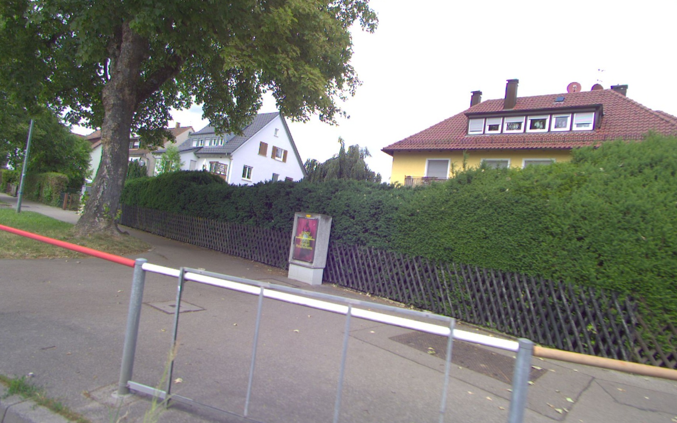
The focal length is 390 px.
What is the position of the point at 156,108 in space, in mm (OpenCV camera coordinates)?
(-6832, -3729, 14817)

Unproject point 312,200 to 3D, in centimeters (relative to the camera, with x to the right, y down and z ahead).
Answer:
(-60, -25, 918)

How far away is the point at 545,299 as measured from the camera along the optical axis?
18.2 ft

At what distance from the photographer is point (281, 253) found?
9.74 meters

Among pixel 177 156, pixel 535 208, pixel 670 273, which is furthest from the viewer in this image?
pixel 177 156

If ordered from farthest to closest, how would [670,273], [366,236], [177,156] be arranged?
[177,156]
[366,236]
[670,273]

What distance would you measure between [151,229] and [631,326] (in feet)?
49.1

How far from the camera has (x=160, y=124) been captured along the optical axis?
1467 centimetres

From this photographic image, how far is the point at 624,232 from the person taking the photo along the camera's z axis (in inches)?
198

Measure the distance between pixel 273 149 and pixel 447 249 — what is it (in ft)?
119

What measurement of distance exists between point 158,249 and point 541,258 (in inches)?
353

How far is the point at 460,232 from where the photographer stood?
6.56m

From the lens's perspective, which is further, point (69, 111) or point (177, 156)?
point (177, 156)

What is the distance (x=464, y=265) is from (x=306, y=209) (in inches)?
162

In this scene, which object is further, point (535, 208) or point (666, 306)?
point (535, 208)

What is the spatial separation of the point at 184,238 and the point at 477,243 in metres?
10.2

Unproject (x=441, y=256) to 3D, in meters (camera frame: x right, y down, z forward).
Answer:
(1.80, 0.77, 6.73)

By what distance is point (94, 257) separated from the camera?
8.43 m

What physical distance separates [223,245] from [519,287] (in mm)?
8406

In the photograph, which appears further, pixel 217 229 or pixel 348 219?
pixel 217 229

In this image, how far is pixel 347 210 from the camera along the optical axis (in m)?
8.37

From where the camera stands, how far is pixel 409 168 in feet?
79.8

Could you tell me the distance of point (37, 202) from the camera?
27.9 m
